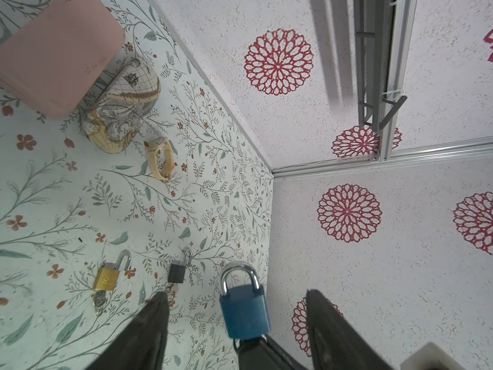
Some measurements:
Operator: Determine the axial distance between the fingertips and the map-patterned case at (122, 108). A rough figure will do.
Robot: 24 centimetres.
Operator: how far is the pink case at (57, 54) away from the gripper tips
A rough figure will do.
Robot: 31 centimetres.
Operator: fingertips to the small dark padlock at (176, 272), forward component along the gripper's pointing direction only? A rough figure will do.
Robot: 21 centimetres.
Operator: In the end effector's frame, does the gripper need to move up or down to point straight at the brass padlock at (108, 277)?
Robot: Down.
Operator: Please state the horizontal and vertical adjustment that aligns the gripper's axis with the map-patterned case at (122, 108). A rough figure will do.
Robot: 16 centimetres left, 5 centimetres up.
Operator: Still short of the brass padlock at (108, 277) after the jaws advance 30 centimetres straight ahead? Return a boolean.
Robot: False
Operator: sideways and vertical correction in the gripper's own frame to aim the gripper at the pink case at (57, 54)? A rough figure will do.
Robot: 20 centimetres left, 10 centimetres up.
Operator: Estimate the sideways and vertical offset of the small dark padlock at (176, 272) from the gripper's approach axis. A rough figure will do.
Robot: 11 centimetres left, 21 centimetres down.
